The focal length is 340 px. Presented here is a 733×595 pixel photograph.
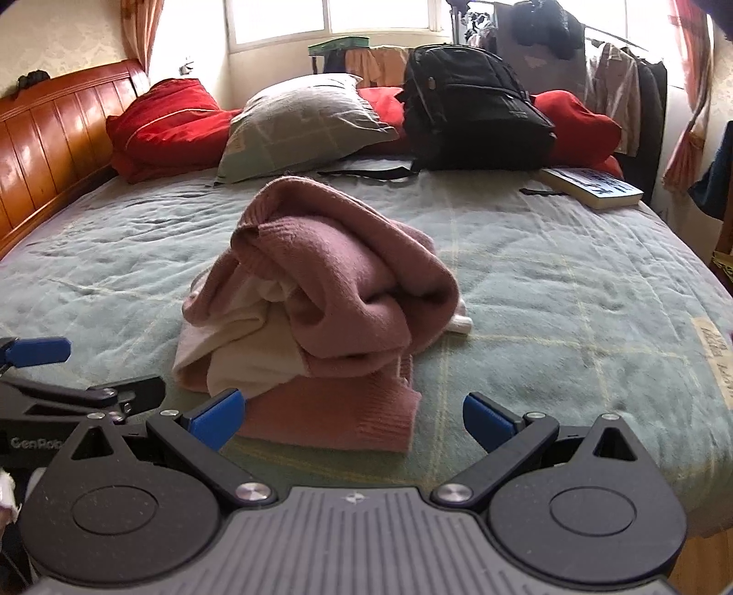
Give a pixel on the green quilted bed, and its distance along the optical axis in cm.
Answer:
(573, 293), 34.7 cm

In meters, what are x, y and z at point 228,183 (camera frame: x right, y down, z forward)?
(-0.306, -0.317, 0.748)

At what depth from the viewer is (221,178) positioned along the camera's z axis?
2.503 feet

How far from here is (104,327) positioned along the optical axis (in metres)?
0.35

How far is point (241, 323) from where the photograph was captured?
264 mm

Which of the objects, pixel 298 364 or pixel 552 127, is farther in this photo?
pixel 552 127

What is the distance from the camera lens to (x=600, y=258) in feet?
1.35

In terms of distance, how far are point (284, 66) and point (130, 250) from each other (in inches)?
93.22

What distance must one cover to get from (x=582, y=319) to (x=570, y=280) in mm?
73

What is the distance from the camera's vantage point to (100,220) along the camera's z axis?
69.2 cm

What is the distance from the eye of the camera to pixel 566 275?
14.78 inches

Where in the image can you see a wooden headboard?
(51,151)

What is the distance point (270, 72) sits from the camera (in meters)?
2.10

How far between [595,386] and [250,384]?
0.30 metres

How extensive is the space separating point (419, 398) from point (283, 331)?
11.4 cm

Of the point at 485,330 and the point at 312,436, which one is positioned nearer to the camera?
the point at 312,436

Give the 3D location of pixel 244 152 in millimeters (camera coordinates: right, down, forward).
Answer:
(-271, -400, 745)

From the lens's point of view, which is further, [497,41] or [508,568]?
[497,41]

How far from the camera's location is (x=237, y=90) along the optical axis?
7.264 feet
